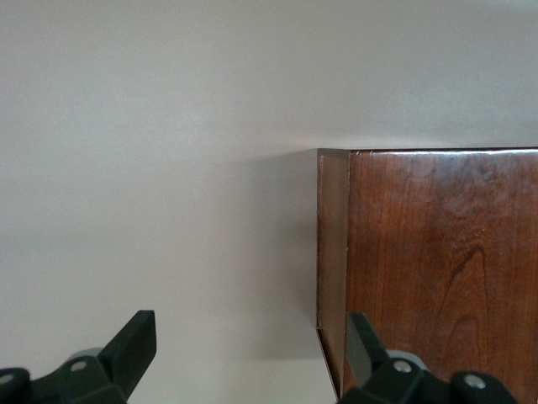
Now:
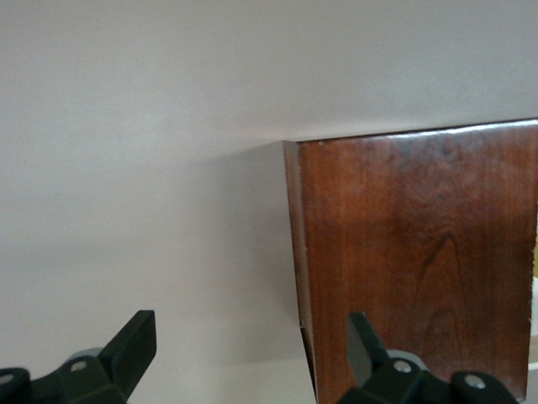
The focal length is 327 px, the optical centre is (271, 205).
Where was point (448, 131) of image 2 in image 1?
[486, 152]
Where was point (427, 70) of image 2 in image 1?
[457, 94]
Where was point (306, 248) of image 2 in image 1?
[347, 249]
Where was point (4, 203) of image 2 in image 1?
[46, 185]
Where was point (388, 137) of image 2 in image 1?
[432, 153]
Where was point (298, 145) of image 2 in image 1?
[349, 152]
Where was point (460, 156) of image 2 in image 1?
[495, 175]
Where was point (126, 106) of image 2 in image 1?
[173, 103]
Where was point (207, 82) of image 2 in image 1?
[252, 88]
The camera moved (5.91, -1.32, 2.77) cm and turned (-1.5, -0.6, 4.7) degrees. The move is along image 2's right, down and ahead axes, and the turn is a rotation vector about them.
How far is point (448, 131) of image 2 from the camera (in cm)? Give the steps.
Same point in image 1: (486, 152)
Lens distortion: small
With the camera's turn undone = (486, 152) rotated by (1.5, 0.6, -4.7) degrees = (487, 125)
Parallax in x = 487 − 448 = 39 px
Pixels from centre = 487 − 271 = 216 px
Depth = (focal length × move right − pixels from centre × move ahead) ÷ parallax = (327 × 5.91 − 216 × 2.77) ÷ 39 = (1932.57 − 598.32) ÷ 39 = 1334.25 ÷ 39 = 34.2 cm
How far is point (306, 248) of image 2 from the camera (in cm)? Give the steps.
Same point in image 1: (347, 249)
Lens distortion: small
With the camera's turn undone = (347, 249) rotated by (1.5, 0.6, -4.7) degrees = (353, 234)
Parallax in x = 353 − 306 = 47 px
Pixels from centre = 353 − 271 = 82 px
Depth = (focal length × move right − pixels from centre × move ahead) ÷ parallax = (327 × 5.91 − 82 × 2.77) ÷ 47 = (1932.57 − 227.14) ÷ 47 = 1705.43 ÷ 47 = 36.3 cm
